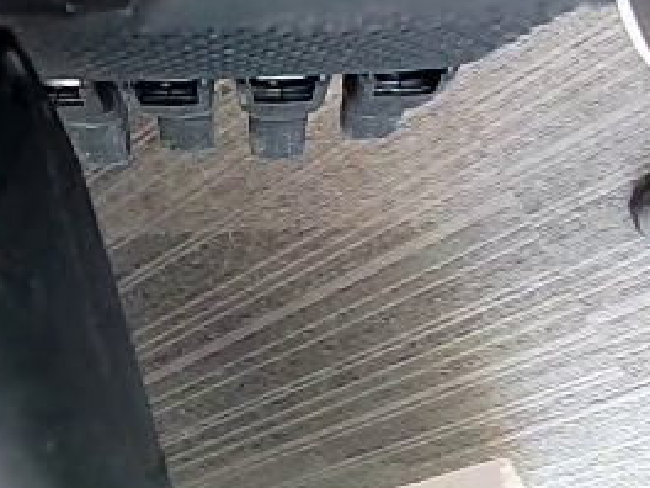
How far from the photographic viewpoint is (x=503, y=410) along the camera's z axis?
0.81m

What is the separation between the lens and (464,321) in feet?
2.56

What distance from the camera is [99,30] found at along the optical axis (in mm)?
69

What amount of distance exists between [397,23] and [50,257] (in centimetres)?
4.0

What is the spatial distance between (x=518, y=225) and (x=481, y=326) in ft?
0.36

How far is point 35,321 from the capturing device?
0.161ft

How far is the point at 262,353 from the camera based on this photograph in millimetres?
834

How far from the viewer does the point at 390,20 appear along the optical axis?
7.1 centimetres

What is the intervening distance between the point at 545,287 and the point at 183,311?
37.9cm

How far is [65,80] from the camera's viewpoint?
86 millimetres

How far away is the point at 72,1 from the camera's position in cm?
6.2

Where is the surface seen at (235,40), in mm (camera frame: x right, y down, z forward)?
(-9, -20, 77)

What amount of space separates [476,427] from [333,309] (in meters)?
0.20

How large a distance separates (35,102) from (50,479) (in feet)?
0.10

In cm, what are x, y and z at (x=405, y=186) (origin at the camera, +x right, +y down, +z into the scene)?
(7.4, -5.4, 73.9)

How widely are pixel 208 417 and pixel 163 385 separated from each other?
67 mm

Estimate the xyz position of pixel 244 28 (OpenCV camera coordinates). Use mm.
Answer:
(-8, -20, 71)

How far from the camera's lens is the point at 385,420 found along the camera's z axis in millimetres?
839
